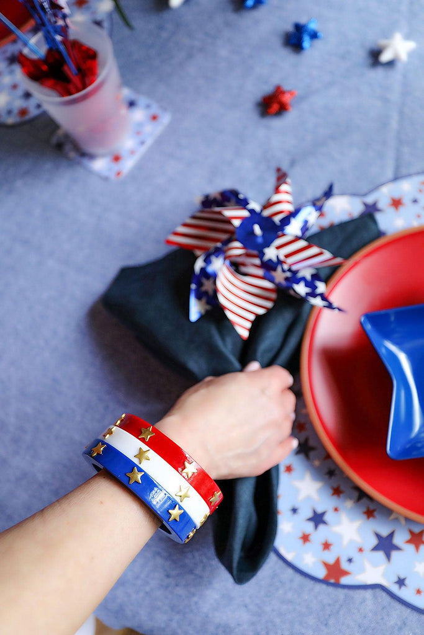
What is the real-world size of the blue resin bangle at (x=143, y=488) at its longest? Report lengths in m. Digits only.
0.08
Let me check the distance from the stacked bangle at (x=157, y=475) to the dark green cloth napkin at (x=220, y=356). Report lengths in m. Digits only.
0.11
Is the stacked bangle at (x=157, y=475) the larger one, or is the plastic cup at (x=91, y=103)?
plastic cup
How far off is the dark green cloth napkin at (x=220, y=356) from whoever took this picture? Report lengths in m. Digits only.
0.48
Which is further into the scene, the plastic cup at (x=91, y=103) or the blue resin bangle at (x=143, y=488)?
plastic cup
